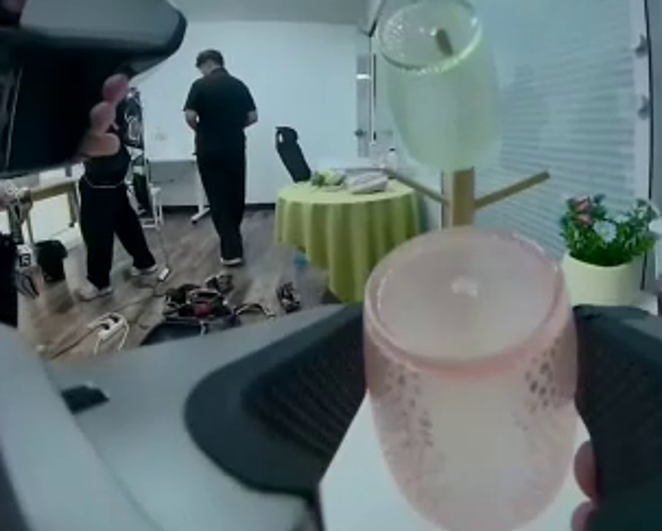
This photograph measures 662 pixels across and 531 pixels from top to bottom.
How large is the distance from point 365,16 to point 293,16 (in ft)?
2.909

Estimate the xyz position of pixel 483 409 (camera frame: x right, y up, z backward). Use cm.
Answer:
(3.6, -4.0, -8.2)

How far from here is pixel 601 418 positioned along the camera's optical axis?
7.0 centimetres

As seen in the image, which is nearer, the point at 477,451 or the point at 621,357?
the point at 621,357

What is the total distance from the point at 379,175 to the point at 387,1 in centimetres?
173.0

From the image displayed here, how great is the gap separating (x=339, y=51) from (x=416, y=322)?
420.1 centimetres

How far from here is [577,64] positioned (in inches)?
17.01

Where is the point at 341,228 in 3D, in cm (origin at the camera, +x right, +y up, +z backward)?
(4.7, 17.0, -160.9)

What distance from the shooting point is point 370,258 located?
1.656 metres

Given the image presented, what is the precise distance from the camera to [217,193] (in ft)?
8.576

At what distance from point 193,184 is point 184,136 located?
0.575 meters

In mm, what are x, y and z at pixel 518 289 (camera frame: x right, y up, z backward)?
(48, -9, -81)

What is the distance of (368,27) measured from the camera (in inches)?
122.37

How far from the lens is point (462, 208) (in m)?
0.244

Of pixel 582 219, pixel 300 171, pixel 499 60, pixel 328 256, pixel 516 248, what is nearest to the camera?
pixel 516 248

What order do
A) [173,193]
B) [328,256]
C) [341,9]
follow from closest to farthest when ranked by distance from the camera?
[328,256] < [341,9] < [173,193]

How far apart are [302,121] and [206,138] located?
1675 millimetres

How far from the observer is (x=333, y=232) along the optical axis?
161.6 cm

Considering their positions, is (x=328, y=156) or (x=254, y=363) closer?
(x=254, y=363)

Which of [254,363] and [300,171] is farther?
[300,171]

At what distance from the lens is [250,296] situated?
2303mm

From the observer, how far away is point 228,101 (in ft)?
7.676

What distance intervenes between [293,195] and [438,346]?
5.741 ft
